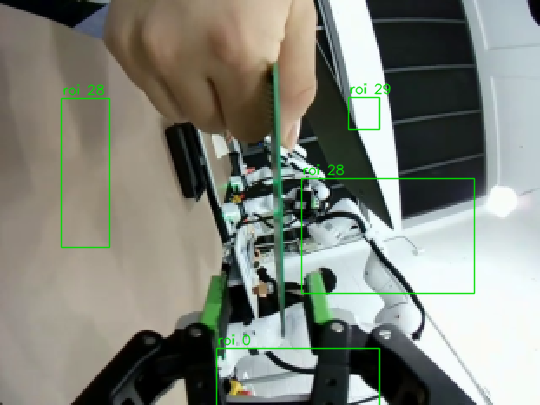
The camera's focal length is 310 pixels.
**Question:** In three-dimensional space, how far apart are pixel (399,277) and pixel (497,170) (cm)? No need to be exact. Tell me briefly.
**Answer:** 568 cm or so.

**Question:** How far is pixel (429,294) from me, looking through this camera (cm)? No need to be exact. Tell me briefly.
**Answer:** Estimated at 354 cm.

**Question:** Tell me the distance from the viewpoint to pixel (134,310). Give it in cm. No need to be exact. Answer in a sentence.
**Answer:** The camera is 33 cm from pixel (134,310).

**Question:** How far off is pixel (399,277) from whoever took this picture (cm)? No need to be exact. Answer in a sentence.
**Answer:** I'd estimate 89 cm.

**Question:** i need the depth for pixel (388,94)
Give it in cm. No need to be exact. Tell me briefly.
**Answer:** Roughly 454 cm.

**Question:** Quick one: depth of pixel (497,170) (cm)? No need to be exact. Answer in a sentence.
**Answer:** I'd say 478 cm.

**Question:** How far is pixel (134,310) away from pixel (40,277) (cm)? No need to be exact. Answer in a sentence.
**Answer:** I'd say 16 cm.

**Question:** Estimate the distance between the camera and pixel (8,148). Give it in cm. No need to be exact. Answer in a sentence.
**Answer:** It's roughly 17 cm from the lens.

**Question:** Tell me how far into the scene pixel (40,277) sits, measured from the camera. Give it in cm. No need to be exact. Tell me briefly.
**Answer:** Maybe 19 cm.

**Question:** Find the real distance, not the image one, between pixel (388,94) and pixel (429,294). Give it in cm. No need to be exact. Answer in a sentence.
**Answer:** They're about 316 cm apart.

